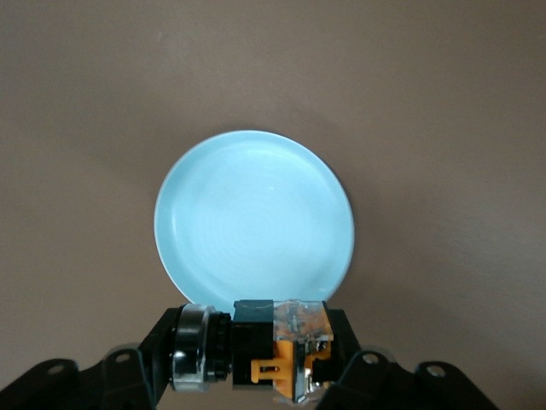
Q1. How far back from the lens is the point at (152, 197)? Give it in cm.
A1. Maybe 33.1 cm.

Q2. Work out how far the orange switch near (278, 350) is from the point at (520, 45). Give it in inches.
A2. About 11.8 in, straight-line.

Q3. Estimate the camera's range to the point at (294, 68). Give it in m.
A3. Roughly 0.290 m.

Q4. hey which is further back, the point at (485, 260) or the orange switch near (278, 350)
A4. The point at (485, 260) is the more distant one.

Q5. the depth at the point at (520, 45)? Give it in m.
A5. The depth is 0.262 m.

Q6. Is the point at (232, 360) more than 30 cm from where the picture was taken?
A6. No

